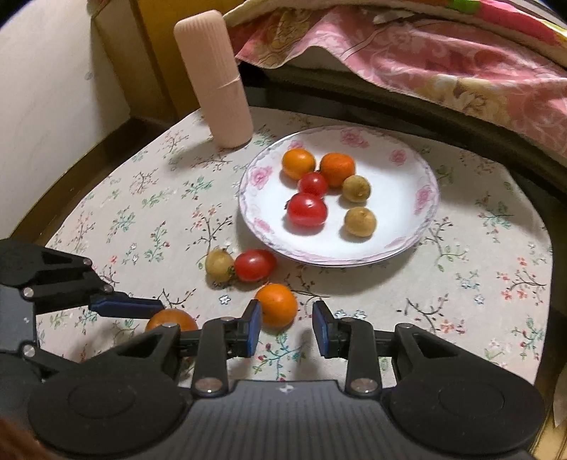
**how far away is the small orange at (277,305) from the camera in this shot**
17.9 centimeters

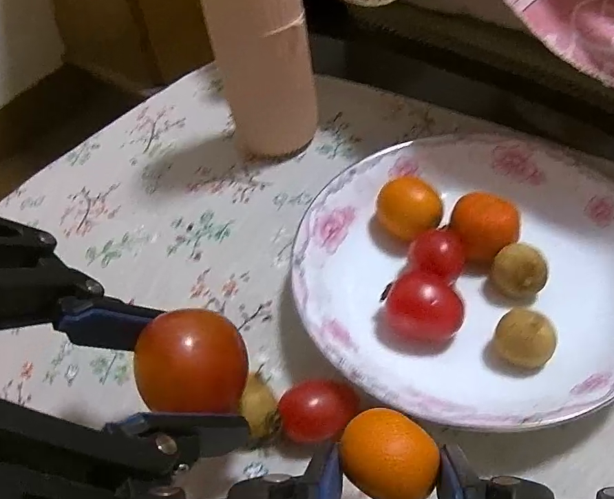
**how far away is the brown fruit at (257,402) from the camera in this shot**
20.4 centimeters

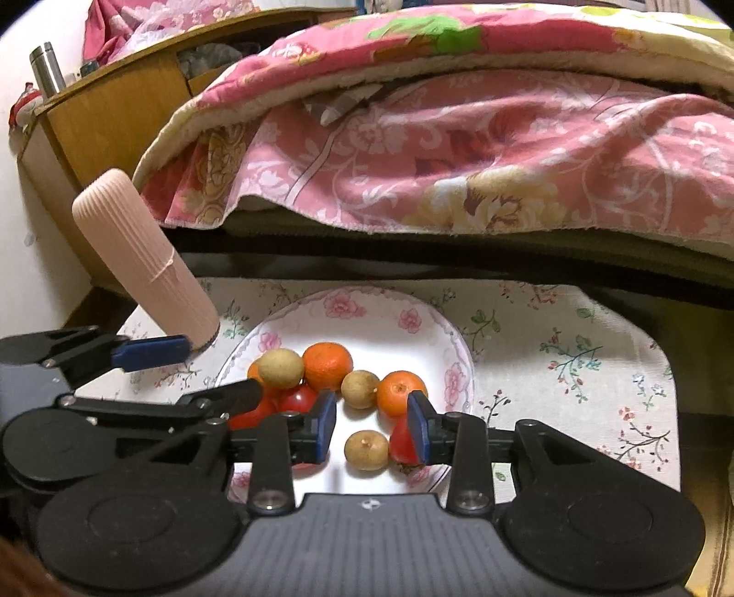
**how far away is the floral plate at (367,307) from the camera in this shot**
26.3 centimeters

